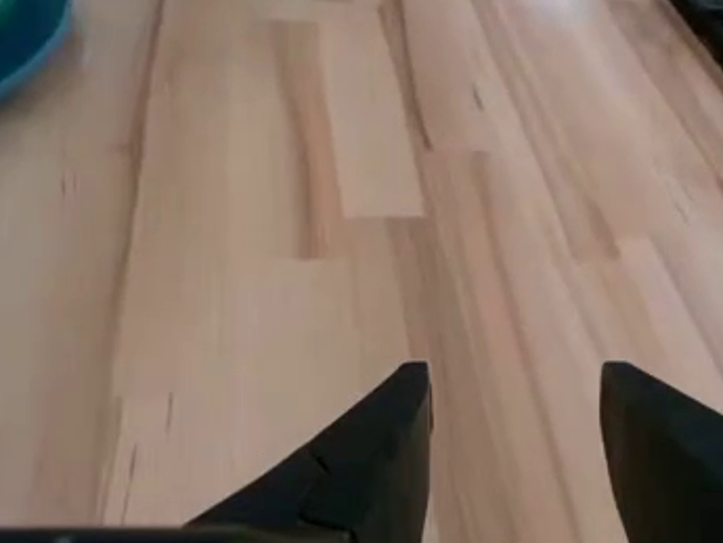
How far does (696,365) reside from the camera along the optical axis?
0.295 metres

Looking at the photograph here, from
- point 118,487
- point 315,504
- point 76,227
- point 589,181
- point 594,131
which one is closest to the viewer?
point 315,504

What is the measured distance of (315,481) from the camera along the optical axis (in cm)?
6.7

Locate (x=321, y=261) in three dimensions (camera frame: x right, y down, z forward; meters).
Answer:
(-0.017, -0.005, 0.316)

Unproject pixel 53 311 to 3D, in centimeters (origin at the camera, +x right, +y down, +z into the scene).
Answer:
(-11.9, 1.6, 28.7)

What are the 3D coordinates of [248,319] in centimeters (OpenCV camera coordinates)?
(-4.5, 2.0, 29.2)

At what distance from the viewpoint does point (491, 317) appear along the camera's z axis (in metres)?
0.303

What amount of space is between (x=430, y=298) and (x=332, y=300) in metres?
0.044

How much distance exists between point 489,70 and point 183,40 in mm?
187

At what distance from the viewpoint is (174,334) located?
28.5 centimetres

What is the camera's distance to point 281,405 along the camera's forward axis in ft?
0.875

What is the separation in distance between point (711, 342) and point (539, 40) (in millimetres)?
259

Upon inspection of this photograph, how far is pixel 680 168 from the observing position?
0.389 meters

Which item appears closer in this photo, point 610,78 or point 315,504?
point 315,504

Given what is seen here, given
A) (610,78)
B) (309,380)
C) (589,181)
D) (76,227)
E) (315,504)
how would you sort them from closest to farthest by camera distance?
(315,504) < (309,380) < (76,227) < (589,181) < (610,78)

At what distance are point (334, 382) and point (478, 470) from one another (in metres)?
0.066

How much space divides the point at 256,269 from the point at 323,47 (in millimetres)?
184

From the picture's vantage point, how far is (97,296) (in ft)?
0.962

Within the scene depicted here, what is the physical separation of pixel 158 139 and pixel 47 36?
0.264 feet

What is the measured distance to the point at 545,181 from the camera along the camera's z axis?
1.209 feet

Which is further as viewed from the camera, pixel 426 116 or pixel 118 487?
pixel 426 116

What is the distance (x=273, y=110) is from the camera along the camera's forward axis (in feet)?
1.258

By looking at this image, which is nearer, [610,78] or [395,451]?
[395,451]
